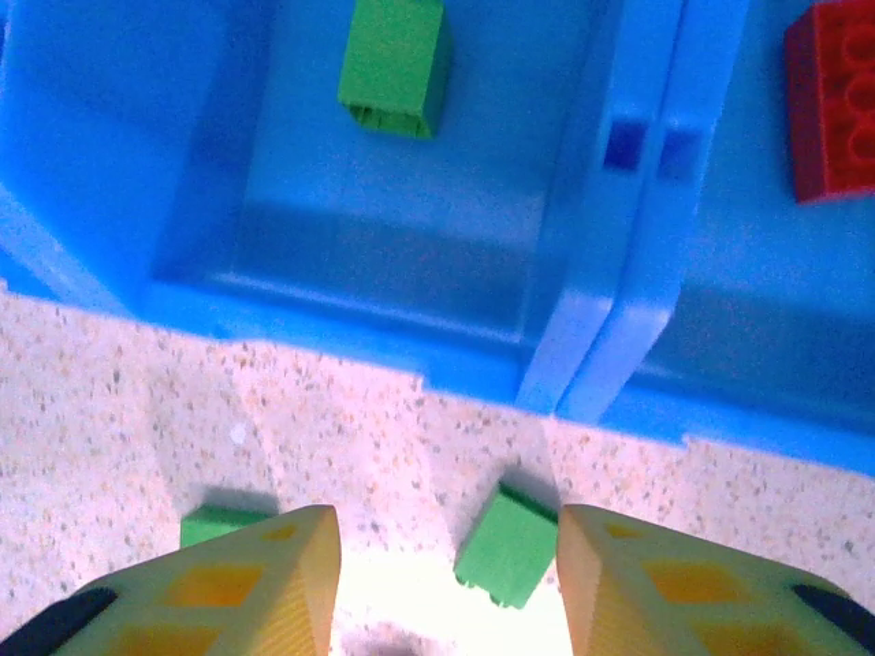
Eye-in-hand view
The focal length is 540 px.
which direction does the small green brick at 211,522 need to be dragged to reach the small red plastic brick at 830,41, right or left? Right.
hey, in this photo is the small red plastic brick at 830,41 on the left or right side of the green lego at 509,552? Right.
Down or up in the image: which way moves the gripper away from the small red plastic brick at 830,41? Down.
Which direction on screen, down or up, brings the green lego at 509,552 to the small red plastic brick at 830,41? Up.
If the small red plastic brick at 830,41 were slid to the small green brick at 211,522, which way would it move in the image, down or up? Down.
